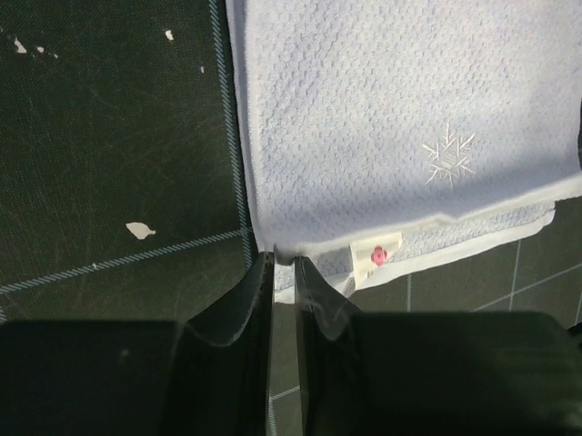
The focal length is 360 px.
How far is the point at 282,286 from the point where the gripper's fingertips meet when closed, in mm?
15

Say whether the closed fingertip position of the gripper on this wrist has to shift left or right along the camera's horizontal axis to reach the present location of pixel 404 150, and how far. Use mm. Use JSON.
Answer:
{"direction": "right", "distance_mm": 65}

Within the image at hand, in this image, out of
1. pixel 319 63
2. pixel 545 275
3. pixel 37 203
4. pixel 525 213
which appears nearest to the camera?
pixel 37 203

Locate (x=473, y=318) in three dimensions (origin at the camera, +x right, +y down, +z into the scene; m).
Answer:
(0.018, 0.010, 0.035)

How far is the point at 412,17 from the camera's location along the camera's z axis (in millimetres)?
176

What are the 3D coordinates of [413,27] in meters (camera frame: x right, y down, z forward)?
(0.061, -0.097, 0.178)

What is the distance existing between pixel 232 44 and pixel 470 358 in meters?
0.15

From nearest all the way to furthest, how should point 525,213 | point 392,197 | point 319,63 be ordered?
point 319,63
point 392,197
point 525,213

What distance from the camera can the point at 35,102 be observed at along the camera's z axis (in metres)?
0.13

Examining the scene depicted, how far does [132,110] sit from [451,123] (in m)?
0.17

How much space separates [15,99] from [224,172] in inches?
3.14

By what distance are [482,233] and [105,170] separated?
0.23 meters

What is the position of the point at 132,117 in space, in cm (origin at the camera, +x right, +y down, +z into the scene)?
(-6.4, -4.1, 14.2)

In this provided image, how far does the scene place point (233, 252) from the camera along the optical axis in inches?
6.93

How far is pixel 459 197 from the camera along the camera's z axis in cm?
21.5

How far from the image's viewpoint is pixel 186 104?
14.9 centimetres

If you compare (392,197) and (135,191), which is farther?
(392,197)

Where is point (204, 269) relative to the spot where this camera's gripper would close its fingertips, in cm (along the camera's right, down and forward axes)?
(-3.9, 0.6, 2.2)

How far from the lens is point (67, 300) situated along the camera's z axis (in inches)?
5.90

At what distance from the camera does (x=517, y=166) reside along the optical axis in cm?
23.2

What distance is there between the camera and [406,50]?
0.594 ft

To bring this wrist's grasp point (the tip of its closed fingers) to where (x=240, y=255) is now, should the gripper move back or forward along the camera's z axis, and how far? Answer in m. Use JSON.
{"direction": "forward", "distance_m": 0.029}

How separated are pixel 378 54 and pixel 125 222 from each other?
142 millimetres

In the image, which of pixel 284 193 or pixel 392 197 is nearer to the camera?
pixel 284 193

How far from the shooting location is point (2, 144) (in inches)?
4.99

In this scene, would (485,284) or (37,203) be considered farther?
(485,284)

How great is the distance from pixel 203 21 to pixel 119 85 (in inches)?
1.67
